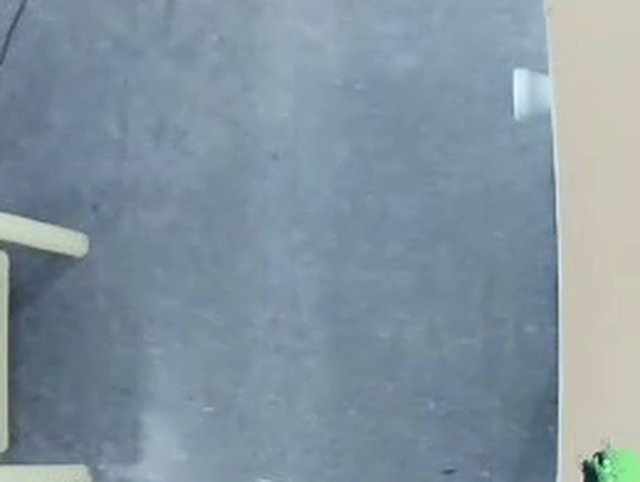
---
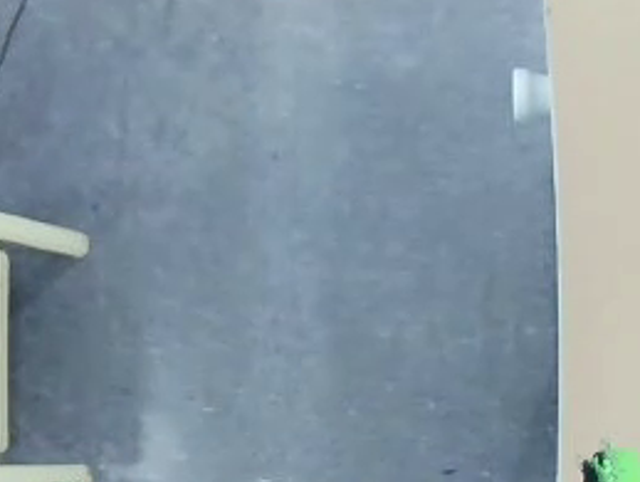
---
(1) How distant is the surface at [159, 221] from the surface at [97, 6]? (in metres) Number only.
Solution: 0.43
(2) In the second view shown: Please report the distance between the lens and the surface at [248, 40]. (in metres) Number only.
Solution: 1.43
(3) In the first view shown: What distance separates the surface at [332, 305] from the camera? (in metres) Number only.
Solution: 1.30
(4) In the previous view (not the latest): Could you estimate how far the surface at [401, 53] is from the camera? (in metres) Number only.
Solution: 1.37
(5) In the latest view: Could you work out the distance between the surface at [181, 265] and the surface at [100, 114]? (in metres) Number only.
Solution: 0.31
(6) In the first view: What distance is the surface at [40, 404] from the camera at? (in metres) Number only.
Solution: 1.36
